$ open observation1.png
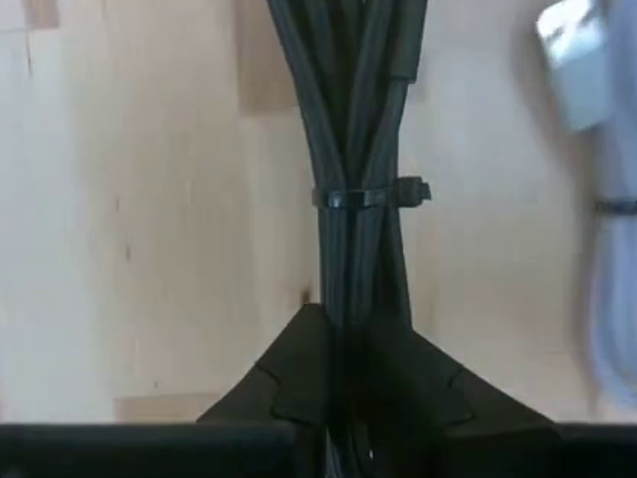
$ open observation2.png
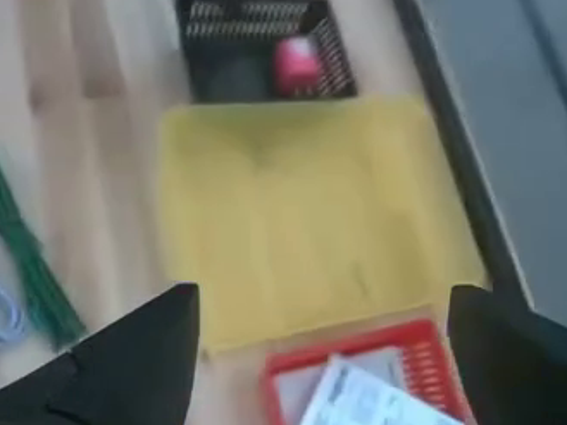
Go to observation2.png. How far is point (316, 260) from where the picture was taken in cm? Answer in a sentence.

The distance between the lens and point (316, 260) is 50.5 cm.

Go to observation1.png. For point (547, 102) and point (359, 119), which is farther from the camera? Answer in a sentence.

When point (547, 102) and point (359, 119) are compared by camera distance, the farther is point (547, 102).

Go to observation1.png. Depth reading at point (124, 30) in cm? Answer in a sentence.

Seen from the camera, point (124, 30) lies at a depth of 12.2 cm.

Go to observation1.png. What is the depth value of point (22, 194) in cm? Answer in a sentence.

The image puts point (22, 194) at a depth of 12.9 cm.

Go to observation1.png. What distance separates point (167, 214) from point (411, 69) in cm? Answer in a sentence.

The direct distance between point (167, 214) and point (411, 69) works out to 7.1 cm.

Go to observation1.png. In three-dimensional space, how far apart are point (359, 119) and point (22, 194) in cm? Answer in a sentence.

The actual distance between point (359, 119) and point (22, 194) is close to 9.3 cm.

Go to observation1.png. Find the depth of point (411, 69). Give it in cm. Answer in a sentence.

Point (411, 69) appears at a camera distance of 10.5 cm.

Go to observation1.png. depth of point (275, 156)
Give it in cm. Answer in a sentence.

The z-distance from the camera to point (275, 156) is 12.7 cm.

